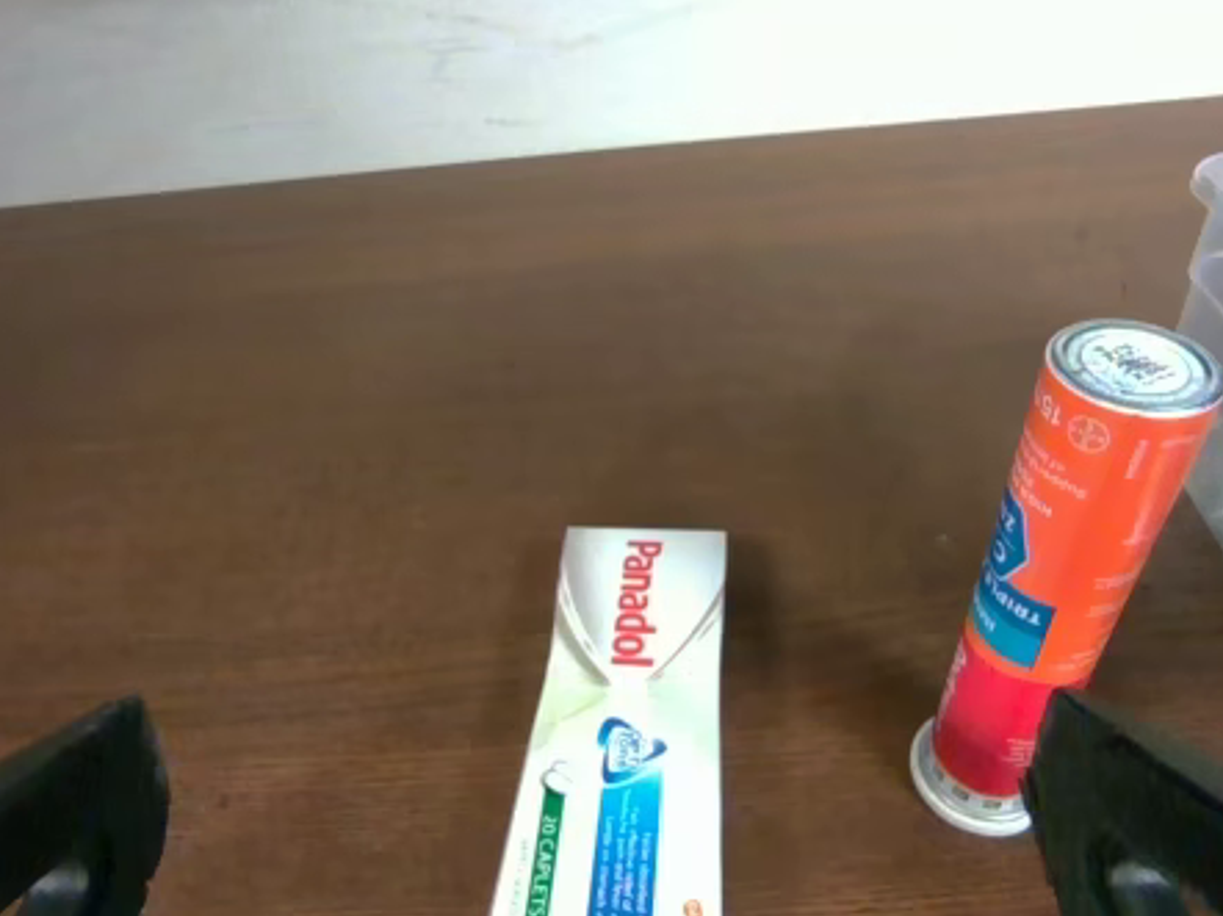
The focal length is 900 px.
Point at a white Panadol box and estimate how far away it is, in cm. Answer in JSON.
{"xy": [612, 842], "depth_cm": 20.4}
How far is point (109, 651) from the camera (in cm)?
29.6
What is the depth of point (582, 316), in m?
0.433
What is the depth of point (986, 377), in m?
0.371
